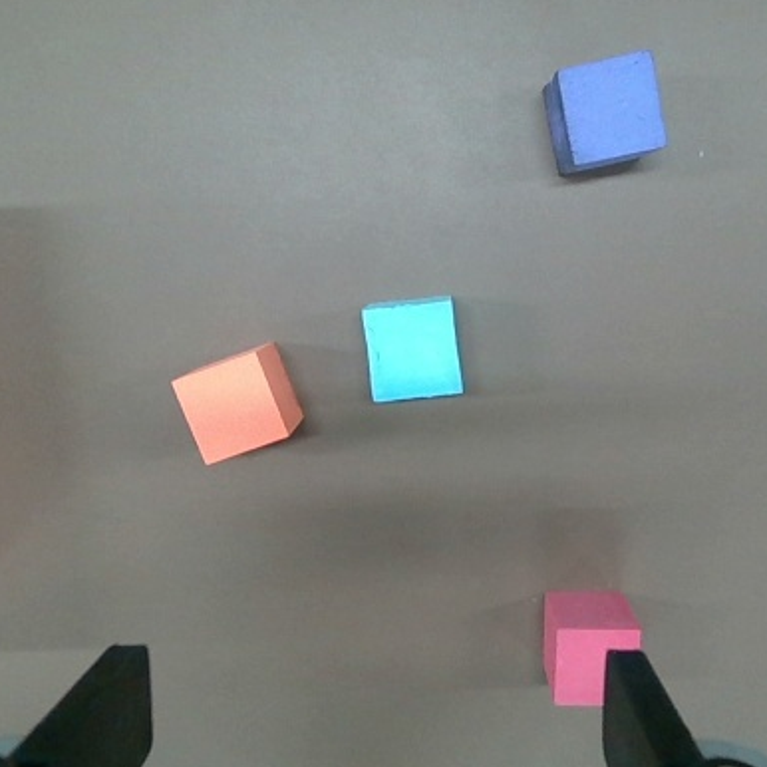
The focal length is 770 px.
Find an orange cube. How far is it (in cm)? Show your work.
Location: (239, 402)
Edge pixels: (222, 359), (256, 448)
Size in pixels = sqrt((256 - 222)**2 + (448 - 359)**2) = 95 px
True size ~ 6.2 cm
Distance = focal length * true size / size in pixels = 770 * 6.2 / 95 = 50.3 cm
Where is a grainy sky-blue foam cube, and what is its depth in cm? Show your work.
Location: (412, 338)
Edge pixels: (406, 301), (418, 398)
Size in pixels = sqrt((418 - 406)**2 + (398 - 301)**2) = 98 px
True size ~ 6.2 cm
Distance = focal length * true size / size in pixels = 770 * 6.2 / 98 = 48.7 cm
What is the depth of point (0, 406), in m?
0.56
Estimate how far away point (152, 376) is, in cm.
55.8
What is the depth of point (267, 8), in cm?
51.6
